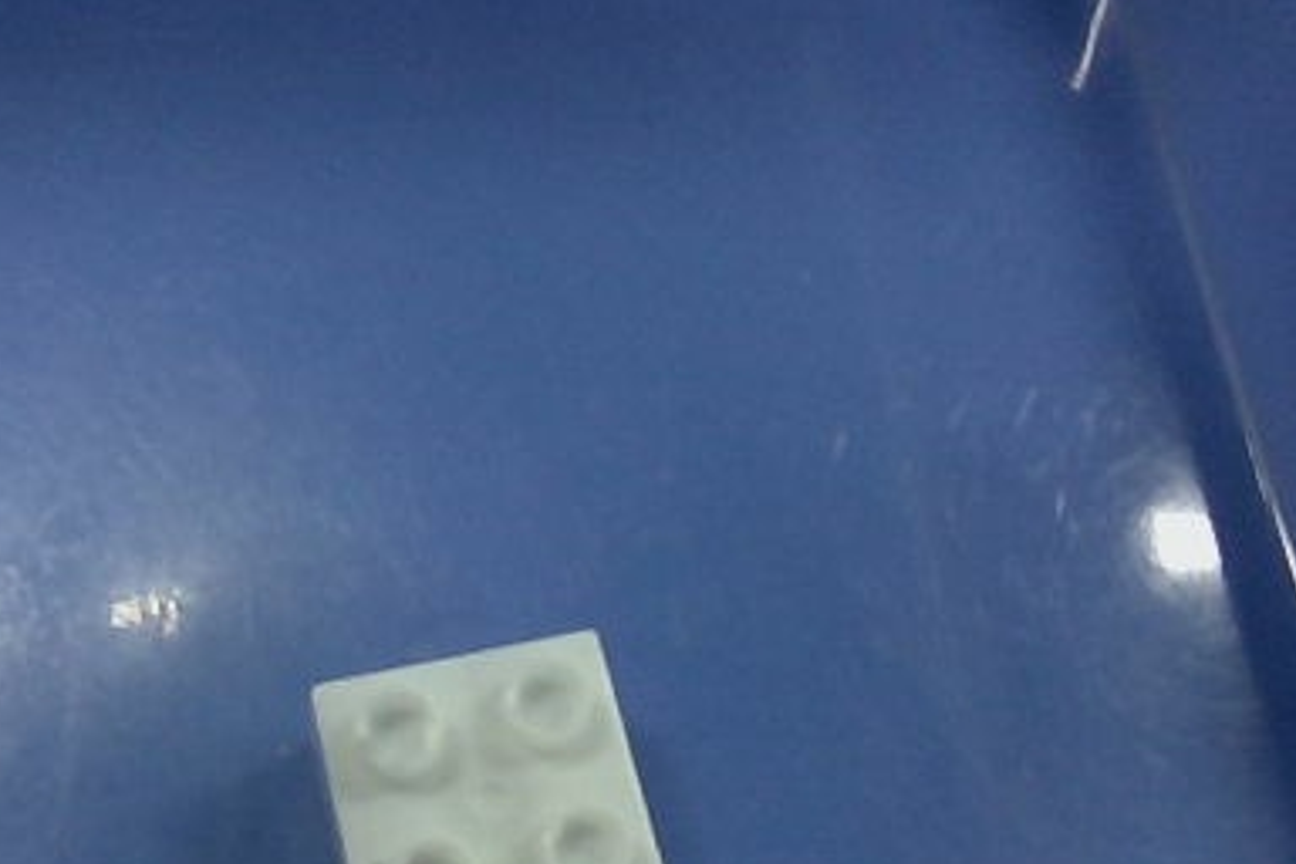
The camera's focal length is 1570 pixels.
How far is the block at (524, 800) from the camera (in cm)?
16.1
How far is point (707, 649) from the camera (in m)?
0.19
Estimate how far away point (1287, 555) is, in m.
0.20
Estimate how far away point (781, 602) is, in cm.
19.6
